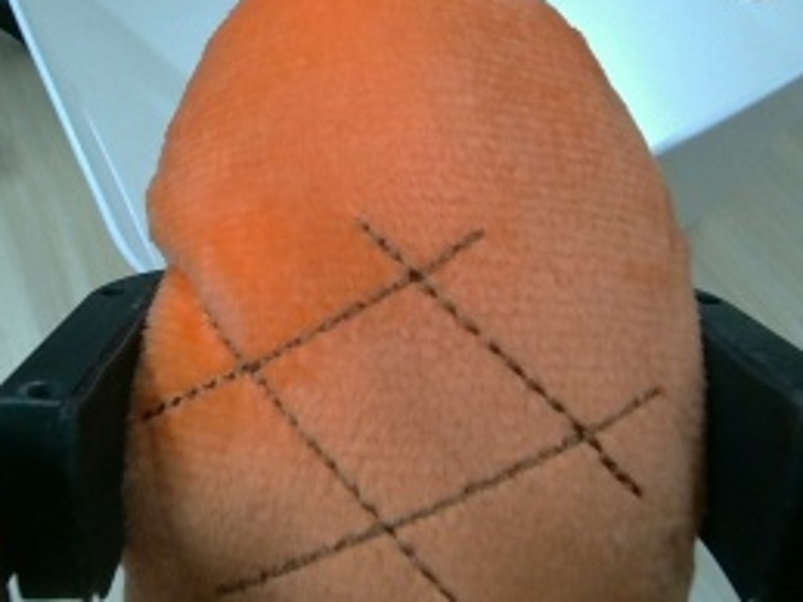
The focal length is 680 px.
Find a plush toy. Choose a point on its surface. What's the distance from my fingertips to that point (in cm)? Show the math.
Where the fingertips would meet: pixel (384, 302), depth ≈ 11.2 cm
Plush toy: pixel (420, 296), depth ≈ 6.6 cm
Ahead = object depth − fingertip depth = 6.6 − 11.2 = -4.6 cm
Right of the fingertips ≈ 0.0 cm
Down from the fingertips ≈ -0.3 cm
Distance = √(ahead² + right² + down²) = √((-4.6)² + 0.0² + (-0.3)²) = 4.6 cm
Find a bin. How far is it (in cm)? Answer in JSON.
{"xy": [761, 32], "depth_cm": 26.6}
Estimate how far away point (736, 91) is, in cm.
28.4
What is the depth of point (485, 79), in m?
0.069
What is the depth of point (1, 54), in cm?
38.1
